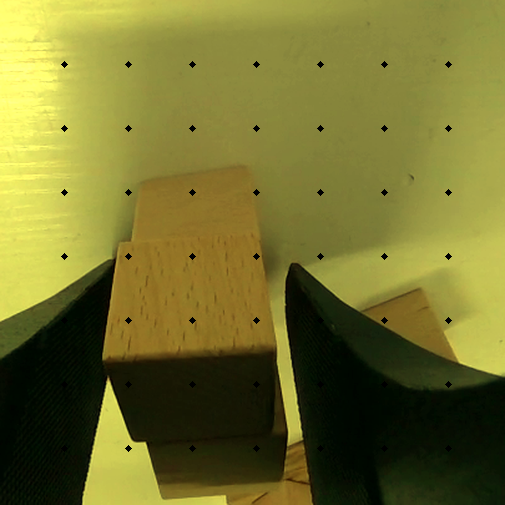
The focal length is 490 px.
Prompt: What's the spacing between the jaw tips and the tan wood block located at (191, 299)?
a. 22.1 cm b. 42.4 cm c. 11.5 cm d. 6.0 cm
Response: d.

